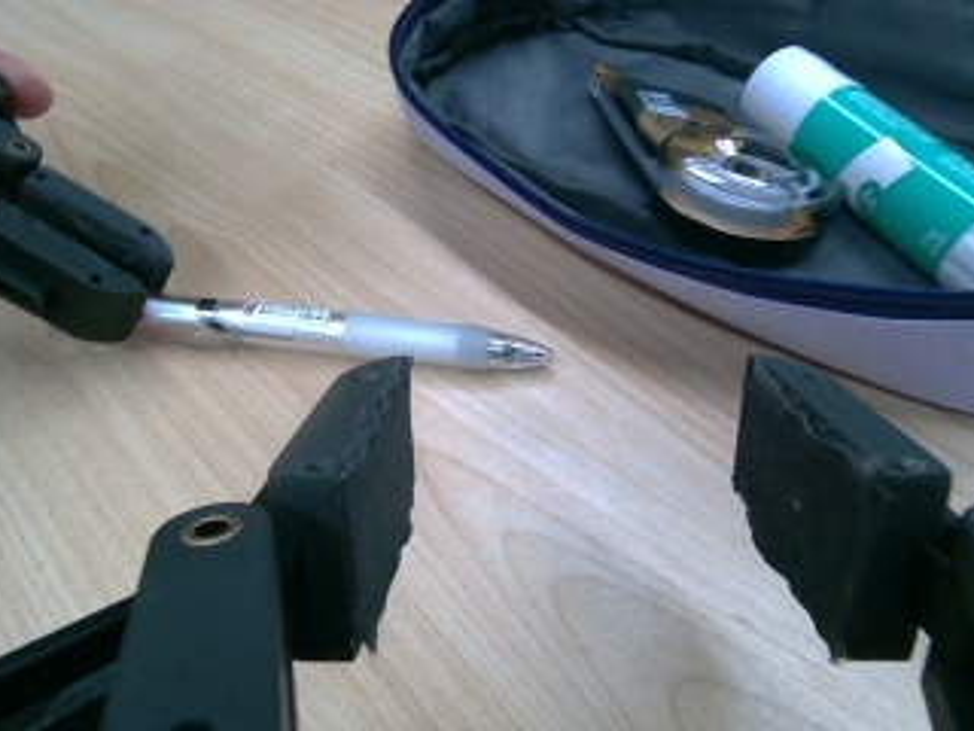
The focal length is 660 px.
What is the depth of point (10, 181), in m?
0.172
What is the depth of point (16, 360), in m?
0.191
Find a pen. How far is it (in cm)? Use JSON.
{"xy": [202, 321], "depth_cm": 18.2}
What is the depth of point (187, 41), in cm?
30.2
